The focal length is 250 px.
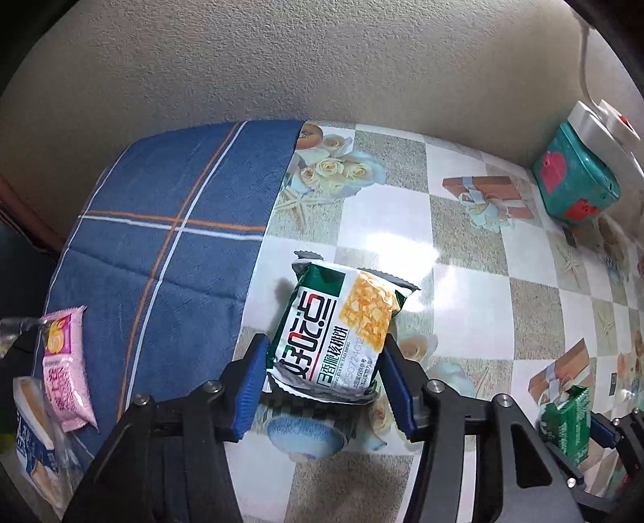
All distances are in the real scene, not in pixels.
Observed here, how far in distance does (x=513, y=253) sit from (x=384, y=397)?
0.150 meters

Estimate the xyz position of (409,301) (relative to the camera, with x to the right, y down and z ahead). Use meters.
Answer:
(0.055, 0.015, 0.146)

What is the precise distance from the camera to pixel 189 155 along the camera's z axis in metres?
0.217

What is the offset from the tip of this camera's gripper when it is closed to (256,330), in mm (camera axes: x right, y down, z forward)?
(-38, -2, 13)

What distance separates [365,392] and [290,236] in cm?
11.1

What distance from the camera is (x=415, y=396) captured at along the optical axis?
0.068 m

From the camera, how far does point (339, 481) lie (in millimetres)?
106

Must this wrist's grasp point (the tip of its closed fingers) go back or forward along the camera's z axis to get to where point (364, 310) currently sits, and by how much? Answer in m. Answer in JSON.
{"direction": "back", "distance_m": 0.019}

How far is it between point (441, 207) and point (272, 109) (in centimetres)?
19.4

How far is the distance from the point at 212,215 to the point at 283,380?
0.456 ft

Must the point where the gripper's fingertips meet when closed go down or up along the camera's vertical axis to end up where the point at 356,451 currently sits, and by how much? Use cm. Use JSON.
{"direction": "down", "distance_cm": 6.4}

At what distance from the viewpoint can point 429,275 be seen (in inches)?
5.98

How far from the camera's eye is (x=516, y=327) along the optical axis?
5.23 inches

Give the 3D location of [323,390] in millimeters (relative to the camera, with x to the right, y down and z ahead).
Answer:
(1, 51, 103)

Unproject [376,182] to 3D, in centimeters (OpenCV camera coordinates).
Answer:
(4.4, -7.4, 18.3)

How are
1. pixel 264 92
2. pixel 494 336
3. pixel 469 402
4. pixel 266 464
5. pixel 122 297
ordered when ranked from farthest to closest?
pixel 264 92
pixel 122 297
pixel 494 336
pixel 266 464
pixel 469 402

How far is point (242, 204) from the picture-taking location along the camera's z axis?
0.596 feet

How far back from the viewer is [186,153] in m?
0.219

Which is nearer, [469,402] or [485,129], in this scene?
[469,402]

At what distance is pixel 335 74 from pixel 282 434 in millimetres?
280

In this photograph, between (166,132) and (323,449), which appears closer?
(323,449)

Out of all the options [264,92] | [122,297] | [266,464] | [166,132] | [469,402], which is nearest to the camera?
[469,402]

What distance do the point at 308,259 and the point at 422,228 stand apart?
9.3 centimetres

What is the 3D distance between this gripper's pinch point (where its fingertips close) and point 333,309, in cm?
2.8

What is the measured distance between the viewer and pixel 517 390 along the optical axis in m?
0.116

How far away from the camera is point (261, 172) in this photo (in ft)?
0.635

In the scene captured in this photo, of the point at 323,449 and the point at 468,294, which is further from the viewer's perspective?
the point at 468,294
